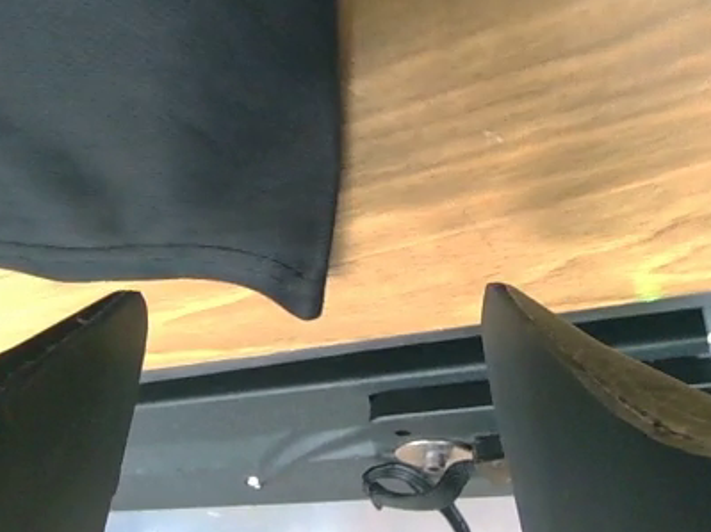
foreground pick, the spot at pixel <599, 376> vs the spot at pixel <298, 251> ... the spot at pixel <599, 376>
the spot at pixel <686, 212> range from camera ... 155 mm
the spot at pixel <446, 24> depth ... 116 mm
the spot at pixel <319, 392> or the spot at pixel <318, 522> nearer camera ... the spot at pixel <319, 392>
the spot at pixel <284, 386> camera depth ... 248 mm
